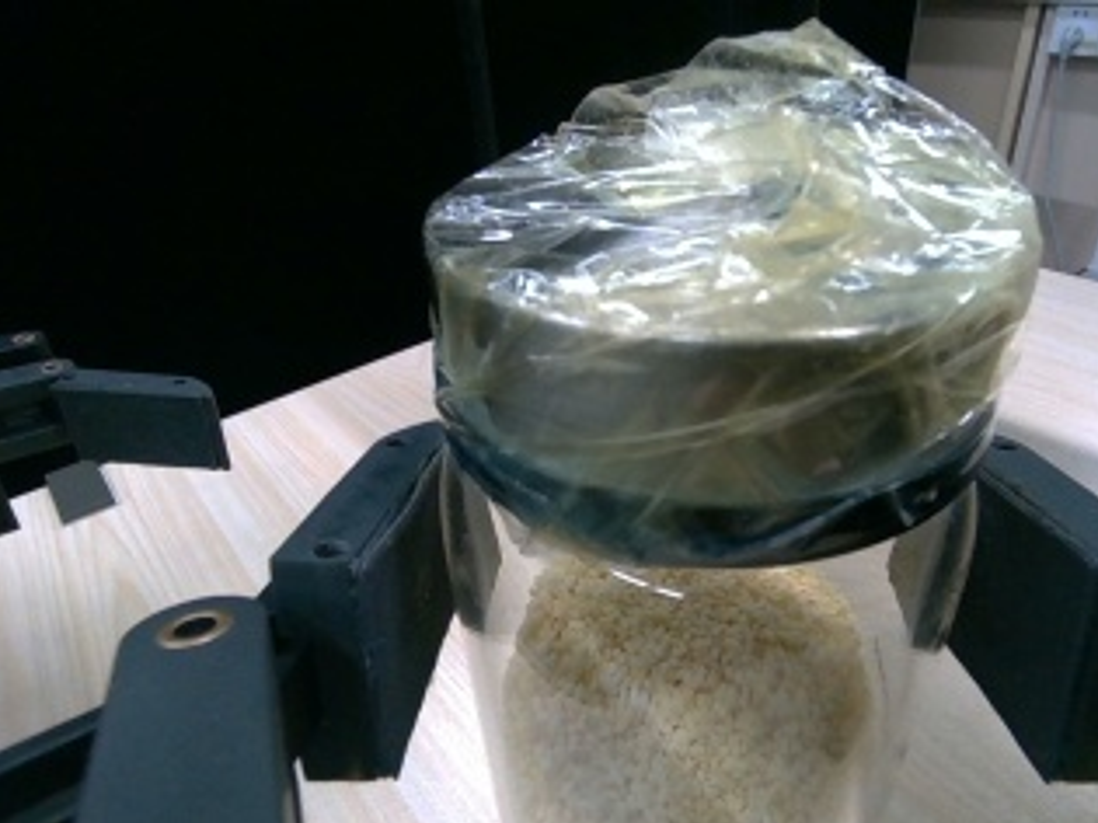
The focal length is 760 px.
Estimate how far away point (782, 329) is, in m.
0.04
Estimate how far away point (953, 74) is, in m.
1.59
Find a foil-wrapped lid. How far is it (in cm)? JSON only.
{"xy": [733, 270], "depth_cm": 4.3}
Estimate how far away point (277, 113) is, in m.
1.05
